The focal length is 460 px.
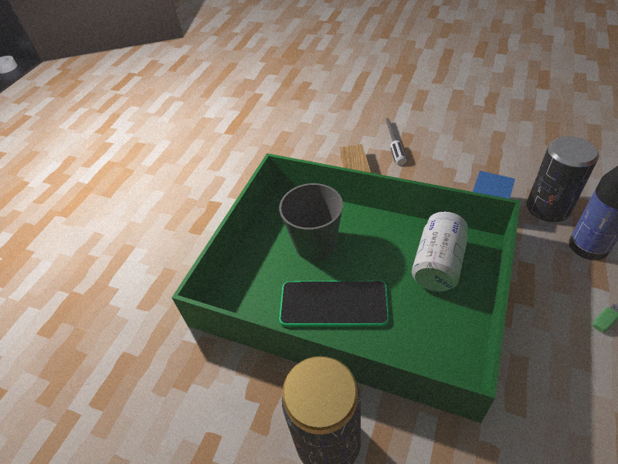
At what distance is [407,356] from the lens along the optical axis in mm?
594

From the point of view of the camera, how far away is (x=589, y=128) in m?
0.86

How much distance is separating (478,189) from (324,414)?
0.45 m

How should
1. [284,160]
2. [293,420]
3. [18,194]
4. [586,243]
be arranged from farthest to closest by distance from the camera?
[18,194] → [284,160] → [586,243] → [293,420]

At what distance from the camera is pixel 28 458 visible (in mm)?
553

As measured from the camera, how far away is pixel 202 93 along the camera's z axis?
105.4 centimetres

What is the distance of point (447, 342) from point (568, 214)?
0.972 ft

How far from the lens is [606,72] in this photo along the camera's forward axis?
0.97m

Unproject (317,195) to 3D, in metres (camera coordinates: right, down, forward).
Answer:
(0.012, -0.056, 0.700)

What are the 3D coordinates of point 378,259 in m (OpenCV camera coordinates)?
(0.106, 0.042, 0.699)

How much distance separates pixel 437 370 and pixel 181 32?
3.554ft

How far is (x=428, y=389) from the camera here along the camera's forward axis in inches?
20.50

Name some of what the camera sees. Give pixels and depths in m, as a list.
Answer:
- phone (334,304): 0.644 m
- plug (606,319): 0.596 m
- jar (323,411): 0.412 m
- screwdriver (396,146): 0.841 m

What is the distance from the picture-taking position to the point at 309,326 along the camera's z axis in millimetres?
631

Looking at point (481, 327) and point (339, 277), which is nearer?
point (481, 327)

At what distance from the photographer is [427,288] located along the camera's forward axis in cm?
64.7

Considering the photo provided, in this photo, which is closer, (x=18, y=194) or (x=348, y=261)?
(x=348, y=261)

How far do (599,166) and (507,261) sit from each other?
35.1 cm
